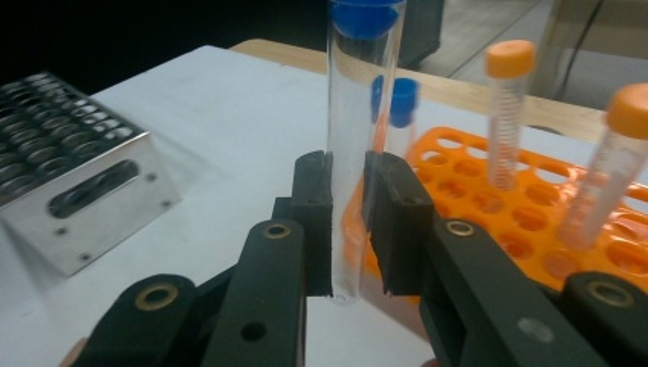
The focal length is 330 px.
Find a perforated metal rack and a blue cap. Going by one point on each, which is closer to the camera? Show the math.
Perforated metal rack: pixel (86, 187), depth: about 24.2 cm
Blue cap: pixel (362, 19), depth: about 5.8 cm
Compare the depths: 5.8 < 24.2
Closer: blue cap
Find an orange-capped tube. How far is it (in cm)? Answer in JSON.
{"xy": [618, 162], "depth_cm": 13.0}
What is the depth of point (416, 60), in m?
1.83
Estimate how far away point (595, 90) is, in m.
1.43
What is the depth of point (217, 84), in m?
0.47
